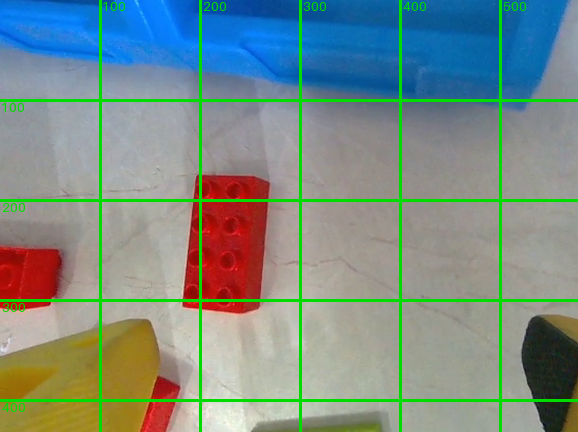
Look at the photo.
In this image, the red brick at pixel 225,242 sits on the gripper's left.
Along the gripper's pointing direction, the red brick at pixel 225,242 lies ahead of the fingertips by 0.094 m.
